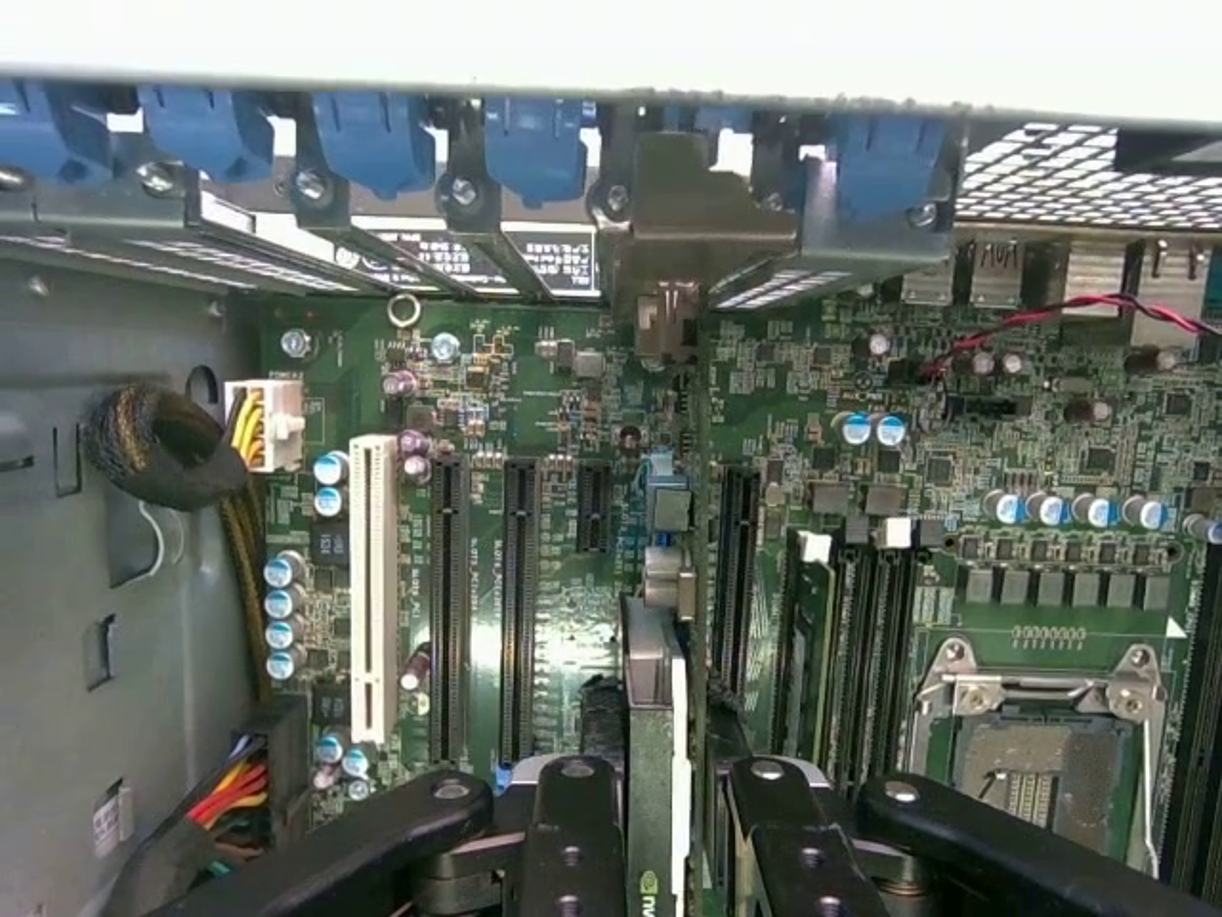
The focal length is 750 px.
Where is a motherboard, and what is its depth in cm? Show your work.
Pixel: (936, 574)
Edges: (268, 535), (1200, 591)
Apparent size = √((1200 − 268)² + (591 − 535)²) = 934 px
Real size ≈ 27.3 cm
Depth = focal length × real size / apparent size = 750 × 27.3 / 934 = 21.9 cm
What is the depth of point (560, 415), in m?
0.212
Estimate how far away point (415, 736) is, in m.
0.223
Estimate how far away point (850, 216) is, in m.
0.098
